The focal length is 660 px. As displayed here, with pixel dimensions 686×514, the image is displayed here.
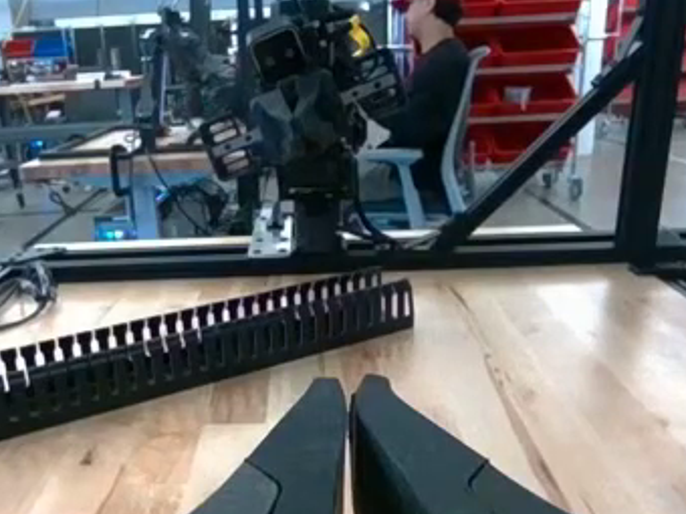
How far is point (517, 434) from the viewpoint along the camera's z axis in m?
0.41

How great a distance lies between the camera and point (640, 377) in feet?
1.55

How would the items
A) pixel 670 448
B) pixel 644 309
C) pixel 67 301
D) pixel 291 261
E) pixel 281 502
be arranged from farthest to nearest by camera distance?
1. pixel 291 261
2. pixel 67 301
3. pixel 644 309
4. pixel 670 448
5. pixel 281 502

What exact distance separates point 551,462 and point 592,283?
12.17 inches

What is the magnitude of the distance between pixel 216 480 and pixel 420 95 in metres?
2.25

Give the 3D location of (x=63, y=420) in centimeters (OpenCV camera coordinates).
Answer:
(-19.1, 11.2, 42.6)

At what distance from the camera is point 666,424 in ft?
1.37

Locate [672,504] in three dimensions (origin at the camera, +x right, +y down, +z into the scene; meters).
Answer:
(0.171, 0.130, 0.347)

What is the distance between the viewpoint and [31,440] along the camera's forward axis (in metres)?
0.41

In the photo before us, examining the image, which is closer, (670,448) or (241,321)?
(670,448)

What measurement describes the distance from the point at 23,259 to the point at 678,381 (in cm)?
65.0

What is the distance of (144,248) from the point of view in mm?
752

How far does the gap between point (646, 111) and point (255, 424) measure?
1.778ft

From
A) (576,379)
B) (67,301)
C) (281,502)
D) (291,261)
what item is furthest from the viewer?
(291,261)

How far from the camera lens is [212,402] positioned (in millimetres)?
451

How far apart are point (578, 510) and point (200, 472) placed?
20.9 centimetres

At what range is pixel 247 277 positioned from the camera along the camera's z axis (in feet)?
2.30

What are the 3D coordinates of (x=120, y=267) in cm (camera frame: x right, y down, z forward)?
(-24.5, 1.1, 69.9)

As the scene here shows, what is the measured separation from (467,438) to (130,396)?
0.762ft

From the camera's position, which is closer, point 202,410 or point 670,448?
point 670,448

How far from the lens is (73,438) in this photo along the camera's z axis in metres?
0.41

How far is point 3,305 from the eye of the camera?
0.64m

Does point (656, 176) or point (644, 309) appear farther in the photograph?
point (656, 176)
